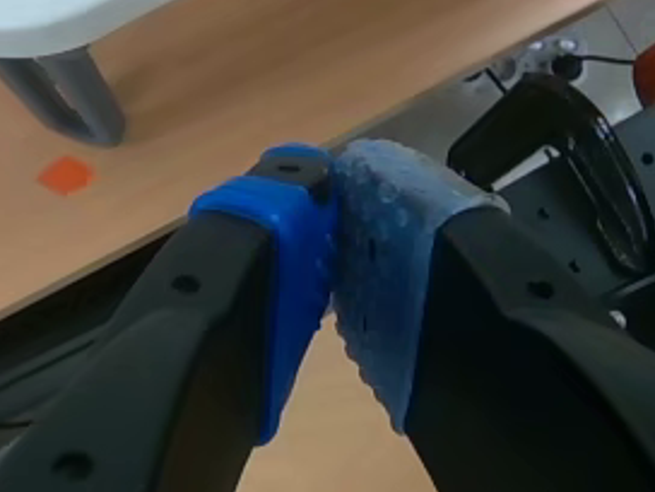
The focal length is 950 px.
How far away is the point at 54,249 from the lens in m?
0.481

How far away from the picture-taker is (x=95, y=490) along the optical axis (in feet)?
0.223

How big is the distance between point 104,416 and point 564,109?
0.428 metres

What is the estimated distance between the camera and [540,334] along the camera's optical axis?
8.7 centimetres

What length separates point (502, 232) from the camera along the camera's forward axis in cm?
10.5

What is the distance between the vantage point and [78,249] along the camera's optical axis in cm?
48.2

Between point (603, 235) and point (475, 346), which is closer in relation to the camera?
point (475, 346)

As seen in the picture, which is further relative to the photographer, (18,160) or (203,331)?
(18,160)

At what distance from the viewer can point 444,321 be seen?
10.5 cm

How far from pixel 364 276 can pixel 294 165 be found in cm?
1.7

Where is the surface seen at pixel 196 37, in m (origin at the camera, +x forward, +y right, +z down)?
(0.497, -0.070, -0.112)

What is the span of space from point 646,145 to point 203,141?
22.5 centimetres

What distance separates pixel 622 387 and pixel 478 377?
0.069 feet

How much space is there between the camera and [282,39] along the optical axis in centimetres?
50.1

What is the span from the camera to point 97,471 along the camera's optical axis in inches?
2.75

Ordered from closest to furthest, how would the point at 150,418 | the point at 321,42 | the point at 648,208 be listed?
the point at 150,418 < the point at 648,208 < the point at 321,42

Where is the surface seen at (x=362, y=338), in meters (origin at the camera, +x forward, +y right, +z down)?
(0.128, 0.004, 0.012)

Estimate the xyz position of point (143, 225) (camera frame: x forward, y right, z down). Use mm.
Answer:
(487, -96, -11)

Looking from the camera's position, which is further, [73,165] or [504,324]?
[73,165]

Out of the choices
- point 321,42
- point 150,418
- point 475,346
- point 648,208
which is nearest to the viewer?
point 150,418

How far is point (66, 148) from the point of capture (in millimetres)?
486

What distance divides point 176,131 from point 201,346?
418 mm

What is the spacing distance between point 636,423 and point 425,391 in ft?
0.127
